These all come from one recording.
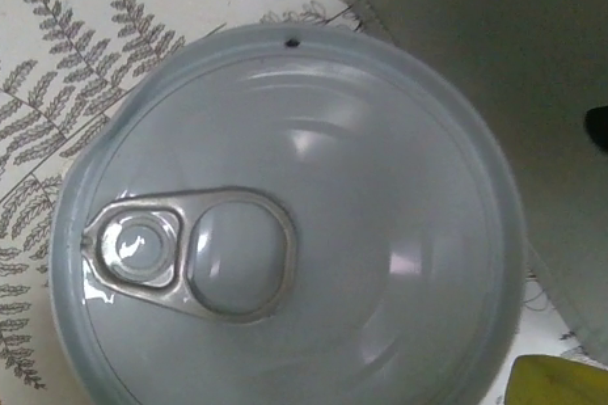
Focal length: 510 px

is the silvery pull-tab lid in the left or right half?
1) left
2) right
1

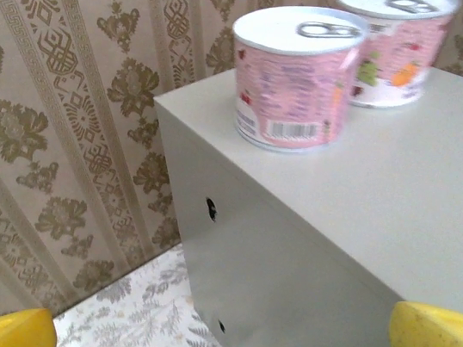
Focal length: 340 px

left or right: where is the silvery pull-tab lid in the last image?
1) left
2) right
2

